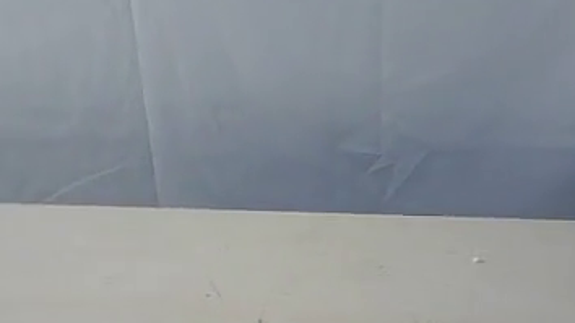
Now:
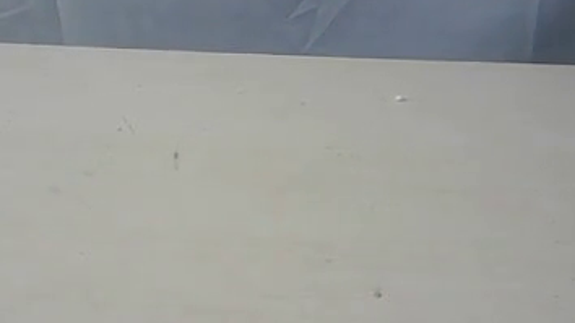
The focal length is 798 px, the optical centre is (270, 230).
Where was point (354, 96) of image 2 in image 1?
[432, 259]
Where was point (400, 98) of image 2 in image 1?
[477, 261]
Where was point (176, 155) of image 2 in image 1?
[260, 322]
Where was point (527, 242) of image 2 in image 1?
out of view
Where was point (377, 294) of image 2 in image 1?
out of view
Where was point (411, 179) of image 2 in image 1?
out of view
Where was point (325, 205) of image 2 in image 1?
out of view
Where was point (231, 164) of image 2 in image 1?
out of view
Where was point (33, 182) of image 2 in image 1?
out of view
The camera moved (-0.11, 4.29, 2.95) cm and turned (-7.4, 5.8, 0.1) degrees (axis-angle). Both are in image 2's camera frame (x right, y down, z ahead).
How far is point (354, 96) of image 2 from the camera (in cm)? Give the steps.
Match in image 1: (432, 259)
Lens distortion: small
Corrected for the turn = (432, 259) rotated by (7.4, -5.8, -0.1) degrees = (350, 156)
Shift in y = 156 − 96 = 60 px
Pixels from centre = 156 − 230 = -74 px
Depth = (focal length × move down − pixels from centre × move ahead) / shift = (798 × 4.29 − (-74) × 2.95) / 60 = (3423.42 − (-218.3)) / 60 = 3641.72 / 60 = 60.7 cm
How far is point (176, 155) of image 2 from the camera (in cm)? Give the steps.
Match in image 1: (260, 322)
Lens distortion: small
Corrected for the turn = (260, 322) rotated by (7.4, -5.8, -0.1) degrees = (179, 219)
Shift in y = 219 − 155 = 64 px
Pixels from centre = 219 − 230 = -11 px
Depth = (focal length × move down − pixels from centre × move ahead) / shift = (798 × 4.29 − (-11) × 2.95) / 64 = (3423.42 − (-32.45)) / 64 = 3455.87 / 64 = 54.0 cm
